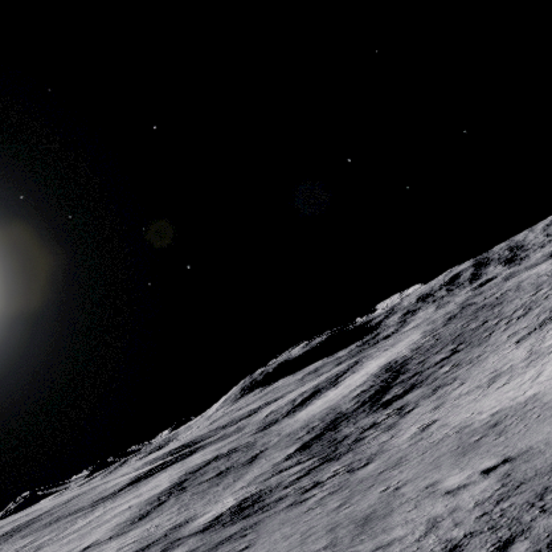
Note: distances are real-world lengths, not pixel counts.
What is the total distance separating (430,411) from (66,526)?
127 feet

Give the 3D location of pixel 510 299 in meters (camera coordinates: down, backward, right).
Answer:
(1.71, -42.40, 20.91)

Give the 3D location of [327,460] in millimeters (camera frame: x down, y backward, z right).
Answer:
(9250, -23935, 2376)

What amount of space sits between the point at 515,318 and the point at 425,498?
81.7 ft

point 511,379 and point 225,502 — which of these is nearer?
point 511,379

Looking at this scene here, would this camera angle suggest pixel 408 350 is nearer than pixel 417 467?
No

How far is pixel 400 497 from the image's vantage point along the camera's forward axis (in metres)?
14.5

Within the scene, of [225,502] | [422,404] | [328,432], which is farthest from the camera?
[328,432]

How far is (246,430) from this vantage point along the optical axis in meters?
54.8

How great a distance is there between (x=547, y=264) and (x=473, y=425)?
4665 cm

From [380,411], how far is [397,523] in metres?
16.7

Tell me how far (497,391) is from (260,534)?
12334 millimetres

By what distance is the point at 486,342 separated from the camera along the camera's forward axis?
3236 centimetres

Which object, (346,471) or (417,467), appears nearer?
(417,467)

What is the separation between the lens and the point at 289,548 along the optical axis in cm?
1407

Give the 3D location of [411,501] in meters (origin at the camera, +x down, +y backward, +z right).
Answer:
(6.33, -13.87, 3.72)

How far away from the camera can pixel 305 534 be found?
14722 millimetres

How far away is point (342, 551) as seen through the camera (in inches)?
491

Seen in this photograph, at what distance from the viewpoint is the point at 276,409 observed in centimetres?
5969

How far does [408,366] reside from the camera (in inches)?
1475

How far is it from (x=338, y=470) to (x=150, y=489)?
86.0 feet

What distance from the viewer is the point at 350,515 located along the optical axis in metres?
14.7

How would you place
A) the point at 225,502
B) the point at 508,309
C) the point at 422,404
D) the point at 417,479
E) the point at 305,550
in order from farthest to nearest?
the point at 508,309, the point at 422,404, the point at 225,502, the point at 417,479, the point at 305,550
